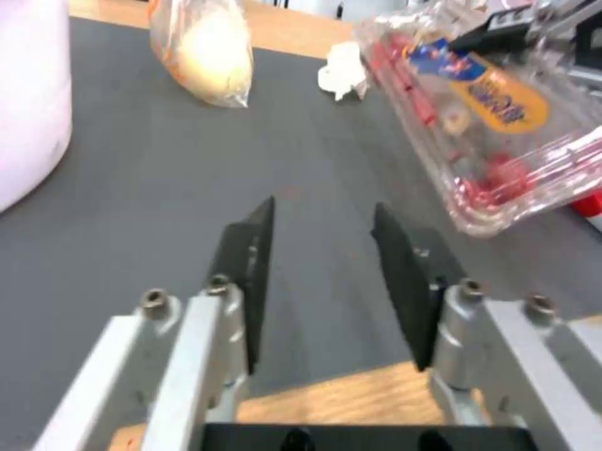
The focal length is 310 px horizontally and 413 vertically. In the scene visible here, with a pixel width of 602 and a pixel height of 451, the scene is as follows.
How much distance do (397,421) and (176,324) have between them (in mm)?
115

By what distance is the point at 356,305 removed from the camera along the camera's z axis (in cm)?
18.7

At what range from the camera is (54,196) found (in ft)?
0.625

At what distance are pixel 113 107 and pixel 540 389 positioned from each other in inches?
12.42

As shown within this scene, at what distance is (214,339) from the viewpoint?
7.1 cm

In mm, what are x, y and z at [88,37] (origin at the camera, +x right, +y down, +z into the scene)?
(-238, -162, 341)

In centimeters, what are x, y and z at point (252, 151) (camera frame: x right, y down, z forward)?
(-4.1, -5.1, 27.0)

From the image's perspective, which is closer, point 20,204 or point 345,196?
point 20,204

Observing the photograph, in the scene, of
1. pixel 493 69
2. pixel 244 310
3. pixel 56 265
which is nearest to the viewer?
pixel 244 310

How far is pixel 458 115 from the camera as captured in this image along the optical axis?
0.661 feet

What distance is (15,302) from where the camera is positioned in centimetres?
14.2

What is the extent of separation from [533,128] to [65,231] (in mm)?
280

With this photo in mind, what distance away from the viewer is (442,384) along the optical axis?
0.091m

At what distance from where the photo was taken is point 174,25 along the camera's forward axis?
0.254 metres

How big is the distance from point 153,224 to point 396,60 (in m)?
0.203

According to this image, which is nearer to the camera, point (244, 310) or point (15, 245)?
point (244, 310)

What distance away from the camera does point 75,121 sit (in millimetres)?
246
